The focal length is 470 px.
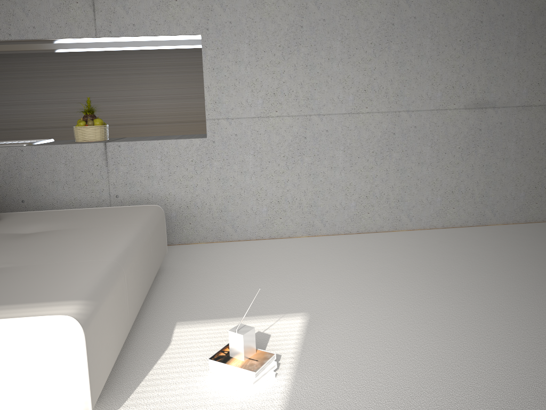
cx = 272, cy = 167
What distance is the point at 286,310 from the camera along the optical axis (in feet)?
9.72

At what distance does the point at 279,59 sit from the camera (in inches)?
174

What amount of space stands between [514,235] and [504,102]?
4.29ft

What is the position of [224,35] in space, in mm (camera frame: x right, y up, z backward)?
(-451, 1217, -4358)

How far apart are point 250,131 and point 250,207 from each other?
74 centimetres

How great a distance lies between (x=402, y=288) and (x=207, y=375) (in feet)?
5.09

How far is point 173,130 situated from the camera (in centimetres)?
844

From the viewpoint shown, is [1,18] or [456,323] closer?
[456,323]

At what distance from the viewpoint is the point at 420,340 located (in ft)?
8.25

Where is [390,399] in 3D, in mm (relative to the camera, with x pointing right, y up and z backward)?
(505, -997, -2024)

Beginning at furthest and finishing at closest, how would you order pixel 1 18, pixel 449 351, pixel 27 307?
pixel 1 18, pixel 449 351, pixel 27 307

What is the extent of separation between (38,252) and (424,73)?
3.65 meters

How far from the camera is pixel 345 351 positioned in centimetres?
244

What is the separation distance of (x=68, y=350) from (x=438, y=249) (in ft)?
10.4

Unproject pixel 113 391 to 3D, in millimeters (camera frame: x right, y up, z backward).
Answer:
(-732, -1029, -2169)

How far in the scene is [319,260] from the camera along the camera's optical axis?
12.8ft

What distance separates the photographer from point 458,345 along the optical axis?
2.45m

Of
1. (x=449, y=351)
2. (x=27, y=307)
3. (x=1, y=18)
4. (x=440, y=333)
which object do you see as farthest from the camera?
(x=1, y=18)

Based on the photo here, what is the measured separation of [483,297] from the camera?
119 inches

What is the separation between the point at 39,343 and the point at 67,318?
5.1 inches

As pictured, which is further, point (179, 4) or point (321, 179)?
point (321, 179)

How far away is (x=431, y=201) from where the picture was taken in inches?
186

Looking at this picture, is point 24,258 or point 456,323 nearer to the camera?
point 24,258
